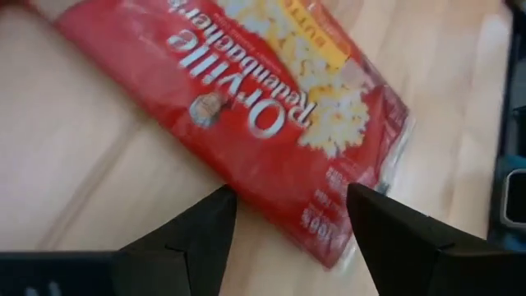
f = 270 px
**Where does the red popcorn bag at pixel x=251, y=76 sit, left or right, with respect to the gripper?
(a) left (b) right**
a

**What's the approach-axis offset to the red popcorn bag at pixel x=251, y=76 from the fingertips?**
7 mm

**What vertical jog, in the end effector's frame, puts the fingertips in line with the red popcorn bag at pixel x=251, y=76?
(a) down by 47 mm (b) up by 47 mm**
b

